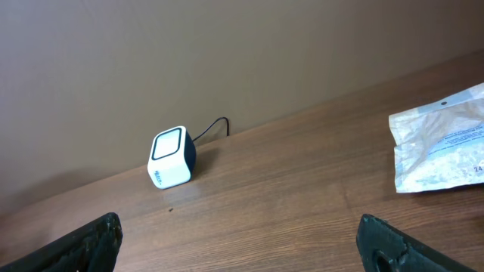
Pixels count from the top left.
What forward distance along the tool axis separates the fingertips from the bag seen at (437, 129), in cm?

22.6 cm

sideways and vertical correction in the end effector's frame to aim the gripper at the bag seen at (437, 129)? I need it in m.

right by 0.260 m, then down by 0.055 m

